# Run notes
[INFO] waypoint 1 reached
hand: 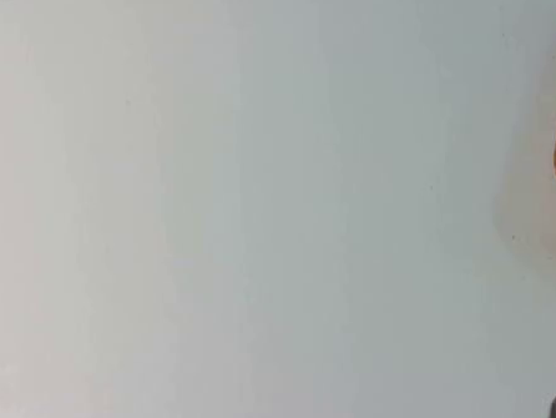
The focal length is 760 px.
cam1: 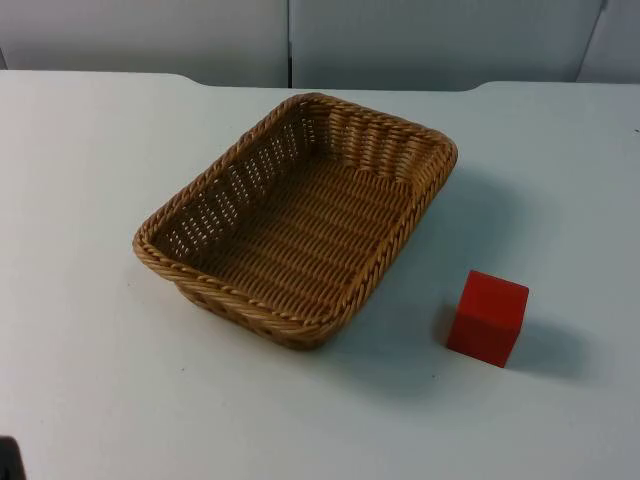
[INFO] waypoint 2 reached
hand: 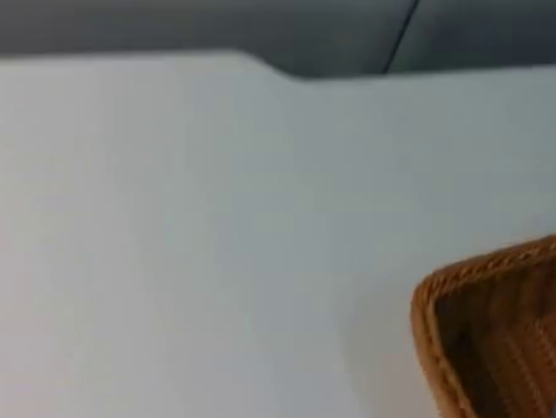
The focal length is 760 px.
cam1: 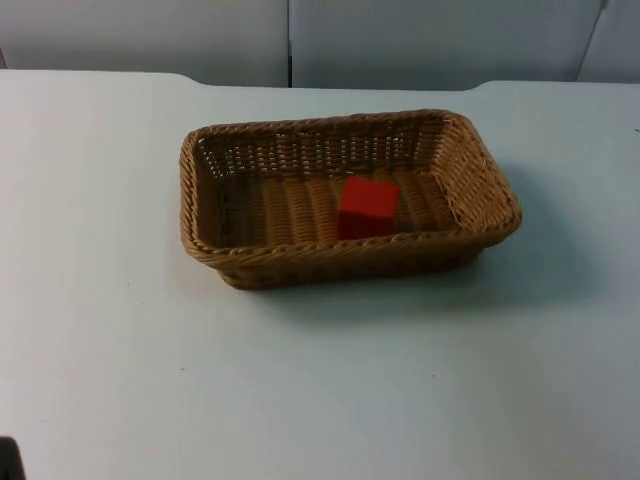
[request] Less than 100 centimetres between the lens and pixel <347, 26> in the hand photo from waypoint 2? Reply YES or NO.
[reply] YES
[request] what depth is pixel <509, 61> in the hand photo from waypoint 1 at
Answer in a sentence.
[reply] The estimated depth of pixel <509, 61> in the hand photo from waypoint 1 from the camera is 61.4 centimetres.
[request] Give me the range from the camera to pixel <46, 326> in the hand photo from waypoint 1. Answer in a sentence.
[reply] Pixel <46, 326> in the hand photo from waypoint 1 lies at roughly 48.1 centimetres from the camera.
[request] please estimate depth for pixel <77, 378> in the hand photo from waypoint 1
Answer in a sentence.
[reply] By my estimate, pixel <77, 378> in the hand photo from waypoint 1 is 45.4 centimetres from the camera.
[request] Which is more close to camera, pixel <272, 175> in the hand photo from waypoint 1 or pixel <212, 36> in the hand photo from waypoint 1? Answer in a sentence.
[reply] In the depth comparison of pixel <272, 175> in the hand photo from waypoint 1 and pixel <212, 36> in the hand photo from waypoint 1, the closer one is pixel <272, 175> in the hand photo from waypoint 1.
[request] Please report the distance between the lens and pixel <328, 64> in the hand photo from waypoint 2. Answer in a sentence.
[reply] In camera coordinates, pixel <328, 64> in the hand photo from waypoint 2 has a depth of 67.2 centimetres.
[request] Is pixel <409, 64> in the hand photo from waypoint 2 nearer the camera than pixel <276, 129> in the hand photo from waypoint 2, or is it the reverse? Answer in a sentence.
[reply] Between pixel <409, 64> in the hand photo from waypoint 2 and pixel <276, 129> in the hand photo from waypoint 2, the lens is nearest to pixel <276, 129> in the hand photo from waypoint 2.
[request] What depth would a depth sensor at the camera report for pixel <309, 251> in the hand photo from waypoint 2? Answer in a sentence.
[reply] The z-distance from the camera to pixel <309, 251> in the hand photo from waypoint 2 is 50.4 centimetres.
